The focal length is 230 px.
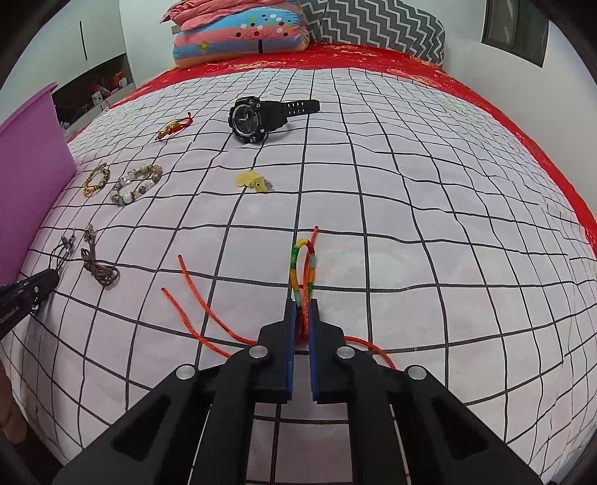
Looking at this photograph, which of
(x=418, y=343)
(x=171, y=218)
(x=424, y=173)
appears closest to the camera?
(x=418, y=343)

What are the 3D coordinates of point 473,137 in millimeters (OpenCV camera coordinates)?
(293, -197, 265)

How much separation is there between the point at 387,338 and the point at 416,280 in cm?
4.3

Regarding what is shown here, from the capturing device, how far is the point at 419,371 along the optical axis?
0.06 metres

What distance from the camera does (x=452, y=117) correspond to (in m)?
0.31

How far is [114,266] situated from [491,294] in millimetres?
281

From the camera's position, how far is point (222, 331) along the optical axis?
0.12 m

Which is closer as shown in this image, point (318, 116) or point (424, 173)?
point (424, 173)

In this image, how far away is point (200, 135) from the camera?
0.791ft

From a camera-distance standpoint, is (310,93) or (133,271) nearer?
(133,271)

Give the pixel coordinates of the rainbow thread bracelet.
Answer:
[298,261]

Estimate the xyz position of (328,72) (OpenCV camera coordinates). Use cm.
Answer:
(7.4, -47.2, 45.4)

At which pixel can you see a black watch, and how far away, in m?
(258, 113), 0.202 m

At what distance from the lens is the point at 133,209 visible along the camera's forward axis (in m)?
0.17

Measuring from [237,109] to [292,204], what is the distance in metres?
0.15

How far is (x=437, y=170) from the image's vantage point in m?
0.20

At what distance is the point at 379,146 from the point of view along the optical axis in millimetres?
219

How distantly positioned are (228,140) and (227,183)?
0.09 metres

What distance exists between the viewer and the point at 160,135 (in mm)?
249
